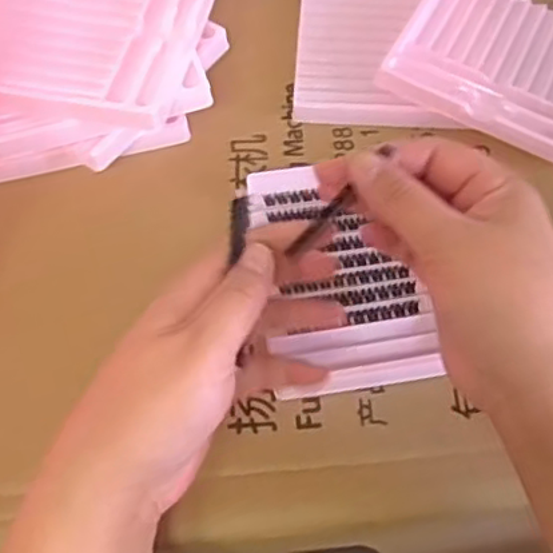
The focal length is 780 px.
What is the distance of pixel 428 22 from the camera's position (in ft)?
1.724

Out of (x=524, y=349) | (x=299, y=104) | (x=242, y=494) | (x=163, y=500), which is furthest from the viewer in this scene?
(x=299, y=104)

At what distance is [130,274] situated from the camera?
472 millimetres

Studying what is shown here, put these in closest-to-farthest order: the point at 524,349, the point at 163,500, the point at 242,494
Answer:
1. the point at 524,349
2. the point at 163,500
3. the point at 242,494

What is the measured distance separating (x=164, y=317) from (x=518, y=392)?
149 millimetres

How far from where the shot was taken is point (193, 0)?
1.647ft

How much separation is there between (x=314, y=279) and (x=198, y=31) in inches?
7.98

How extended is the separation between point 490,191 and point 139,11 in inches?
11.07

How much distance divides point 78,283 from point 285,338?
0.128m

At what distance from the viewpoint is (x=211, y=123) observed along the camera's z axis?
1.710 feet

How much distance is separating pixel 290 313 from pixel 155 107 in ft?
0.500

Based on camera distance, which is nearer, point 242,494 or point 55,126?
point 242,494

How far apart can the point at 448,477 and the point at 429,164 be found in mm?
163

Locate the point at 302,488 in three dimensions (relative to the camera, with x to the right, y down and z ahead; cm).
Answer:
(1.4, 10.6, 40.3)

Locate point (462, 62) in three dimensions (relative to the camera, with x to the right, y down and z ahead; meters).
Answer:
(0.127, -0.146, 0.508)

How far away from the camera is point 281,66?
1.769 feet

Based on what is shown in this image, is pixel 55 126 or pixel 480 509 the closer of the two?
pixel 480 509

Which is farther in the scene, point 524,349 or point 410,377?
point 410,377

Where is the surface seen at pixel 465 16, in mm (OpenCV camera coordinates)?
(136, -187, 535)

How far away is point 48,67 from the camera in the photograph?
47.6 cm

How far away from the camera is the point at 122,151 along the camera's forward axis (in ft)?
1.587

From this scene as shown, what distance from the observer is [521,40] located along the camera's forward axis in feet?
1.724

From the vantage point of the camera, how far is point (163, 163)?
508 millimetres
